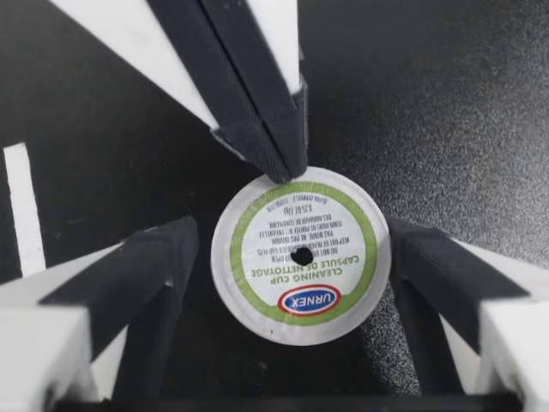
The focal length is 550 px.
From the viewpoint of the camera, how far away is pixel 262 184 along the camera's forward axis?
148 mm

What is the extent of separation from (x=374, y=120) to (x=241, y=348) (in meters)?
0.091

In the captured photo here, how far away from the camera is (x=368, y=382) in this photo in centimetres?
17.7

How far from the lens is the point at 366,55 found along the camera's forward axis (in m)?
0.200

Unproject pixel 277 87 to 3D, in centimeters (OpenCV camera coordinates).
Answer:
(-0.3, -2.5, 11.6)

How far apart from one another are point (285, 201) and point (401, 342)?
0.223 feet

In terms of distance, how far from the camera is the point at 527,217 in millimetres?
186

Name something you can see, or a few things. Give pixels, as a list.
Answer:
- capsule (302, 255)

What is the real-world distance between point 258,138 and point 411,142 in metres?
0.084

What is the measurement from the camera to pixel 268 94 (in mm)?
117

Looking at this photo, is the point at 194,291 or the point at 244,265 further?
the point at 194,291

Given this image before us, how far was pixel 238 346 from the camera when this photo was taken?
18.2cm

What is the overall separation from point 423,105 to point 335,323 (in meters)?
0.093

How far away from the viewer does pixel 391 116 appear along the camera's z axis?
19.6cm

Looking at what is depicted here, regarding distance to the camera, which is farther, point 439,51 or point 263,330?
point 439,51

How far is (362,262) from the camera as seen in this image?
142 millimetres

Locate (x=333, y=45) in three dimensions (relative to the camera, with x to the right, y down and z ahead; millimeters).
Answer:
(15, -58, 202)

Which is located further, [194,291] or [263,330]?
[194,291]
